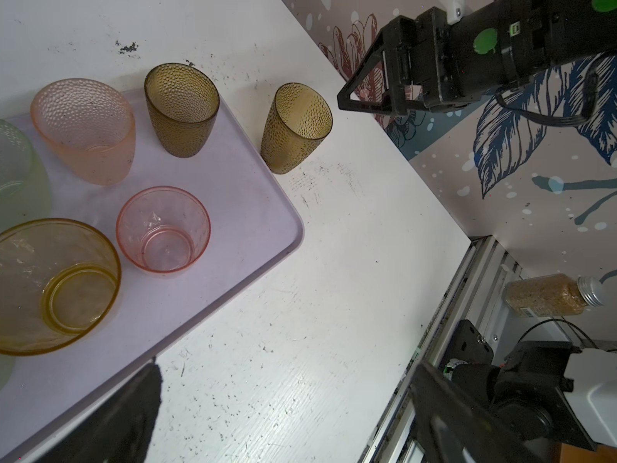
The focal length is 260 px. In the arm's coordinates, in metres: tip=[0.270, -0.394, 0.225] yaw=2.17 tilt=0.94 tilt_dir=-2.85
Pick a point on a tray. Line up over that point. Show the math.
Tray: at (57, 381)
Going straight down, the gripper lands at: (206, 359)
Offset right in the image ≈ -0.123 m
Offset up in the image ≈ -0.013 m
Image right, in the arm's axes = (cos(yaw), sin(yaw)) = (cos(2.17), sin(2.17)) = (-0.564, 0.826)
Image up, in the arm's axes = (-sin(yaw), cos(yaw)) = (-0.826, -0.564)
Move = offset right · image right + offset up · image up = -0.123 · (-0.564, 0.826) + (-0.013) · (-0.826, -0.564) = (0.080, -0.094) m
Goal = tip + move = (0.270, -0.394) + (0.080, -0.094) = (0.350, -0.488) m
Distance to move = √(0.080² + (-0.094)²) = 0.123 m
Lined up before moving (within 0.02 m)? 0.123 ≥ 0.02, so no
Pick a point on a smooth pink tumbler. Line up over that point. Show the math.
Smooth pink tumbler: at (162, 227)
Going straight down, the gripper lands at: (206, 359)
Offset right in the image ≈ -0.063 m
Offset up in the image ≈ 0.126 m
Image right, in the arm's axes = (cos(yaw), sin(yaw)) = (cos(2.17), sin(2.17)) = (-0.564, 0.826)
Image up, in the arm's axes = (-sin(yaw), cos(yaw)) = (-0.826, -0.564)
Move = offset right · image right + offset up · image up = -0.063 · (-0.564, 0.826) + 0.126 · (-0.826, -0.564) = (-0.069, -0.123) m
Goal = tip + move = (0.270, -0.394) + (-0.069, -0.123) = (0.201, -0.517) m
Distance to move = √((-0.069)² + (-0.123)²) = 0.141 m
Lined up before moving (within 0.02 m)? 0.141 ≥ 0.02, so no
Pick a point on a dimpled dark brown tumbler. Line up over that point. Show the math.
Dimpled dark brown tumbler: at (183, 102)
Going straight down, the gripper lands at: (206, 359)
Offset right in the image ≈ -0.063 m
Offset up in the image ≈ 0.269 m
Image right, in the arm's axes = (cos(yaw), sin(yaw)) = (cos(2.17), sin(2.17)) = (-0.564, 0.826)
Image up, in the arm's axes = (-sin(yaw), cos(yaw)) = (-0.826, -0.564)
Move = offset right · image right + offset up · image up = -0.063 · (-0.564, 0.826) + 0.269 · (-0.826, -0.564) = (-0.187, -0.204) m
Goal = tip + move = (0.270, -0.394) + (-0.187, -0.204) = (0.083, -0.598) m
Distance to move = √((-0.187)² + (-0.204)²) = 0.277 m
Lined up before moving (within 0.02 m)? 0.277 ≥ 0.02, so no
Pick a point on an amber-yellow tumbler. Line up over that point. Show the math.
Amber-yellow tumbler: at (294, 110)
Going straight down, the gripper lands at: (206, 359)
Offset right in the image ≈ 0.073 m
Offset up in the image ≈ 0.284 m
Image right, in the arm's axes = (cos(yaw), sin(yaw)) = (cos(2.17), sin(2.17)) = (-0.564, 0.826)
Image up, in the arm's axes = (-sin(yaw), cos(yaw)) = (-0.826, -0.564)
Move = offset right · image right + offset up · image up = 0.073 · (-0.564, 0.826) + 0.284 · (-0.826, -0.564) = (-0.276, -0.100) m
Goal = tip + move = (0.270, -0.394) + (-0.276, -0.100) = (-0.006, -0.494) m
Distance to move = √((-0.276)² + (-0.100)²) = 0.294 m
Lined up before moving (within 0.02 m)? 0.294 ≥ 0.02, so no
